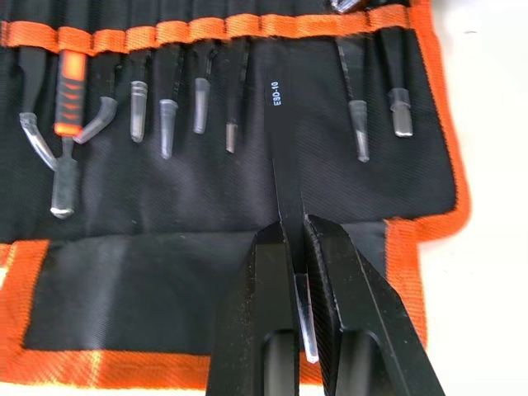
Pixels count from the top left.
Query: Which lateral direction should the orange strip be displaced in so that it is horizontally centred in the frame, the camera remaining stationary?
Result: right
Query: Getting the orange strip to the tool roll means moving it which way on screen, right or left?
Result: right
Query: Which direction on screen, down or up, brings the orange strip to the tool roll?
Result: down
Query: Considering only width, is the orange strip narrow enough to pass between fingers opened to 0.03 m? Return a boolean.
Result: true
